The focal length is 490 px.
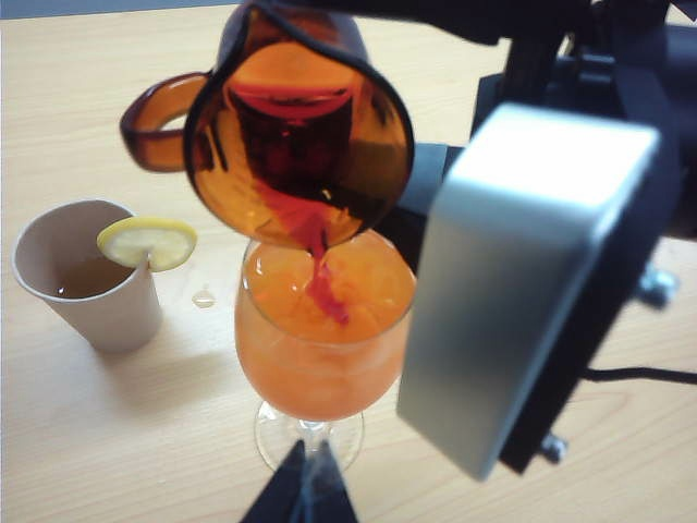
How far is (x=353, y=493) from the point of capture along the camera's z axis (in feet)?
1.06

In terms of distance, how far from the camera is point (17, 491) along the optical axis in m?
0.30

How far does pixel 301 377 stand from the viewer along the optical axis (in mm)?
180

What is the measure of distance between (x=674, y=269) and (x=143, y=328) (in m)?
0.46

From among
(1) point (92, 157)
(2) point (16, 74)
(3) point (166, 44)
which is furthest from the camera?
(3) point (166, 44)

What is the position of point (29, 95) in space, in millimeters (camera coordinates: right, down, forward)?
(-328, -167, 495)

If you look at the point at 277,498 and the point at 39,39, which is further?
the point at 39,39

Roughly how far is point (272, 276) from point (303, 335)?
0.03 metres

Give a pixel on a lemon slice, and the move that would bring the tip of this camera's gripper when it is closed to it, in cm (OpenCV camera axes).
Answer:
(147, 241), offset (-11.3, -5.0, 19.4)

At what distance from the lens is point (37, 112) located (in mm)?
483

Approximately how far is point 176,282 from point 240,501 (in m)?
0.17

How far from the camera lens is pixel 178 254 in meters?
0.31

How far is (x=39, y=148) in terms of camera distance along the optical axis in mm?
457

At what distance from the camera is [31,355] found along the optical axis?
1.143ft

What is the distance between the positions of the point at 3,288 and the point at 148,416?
0.516ft

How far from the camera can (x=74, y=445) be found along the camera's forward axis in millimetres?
319

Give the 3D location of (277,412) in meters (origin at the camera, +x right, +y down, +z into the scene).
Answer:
(-0.056, 0.104, 0.345)

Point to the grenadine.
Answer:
(321,278)

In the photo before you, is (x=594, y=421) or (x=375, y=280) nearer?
(x=375, y=280)
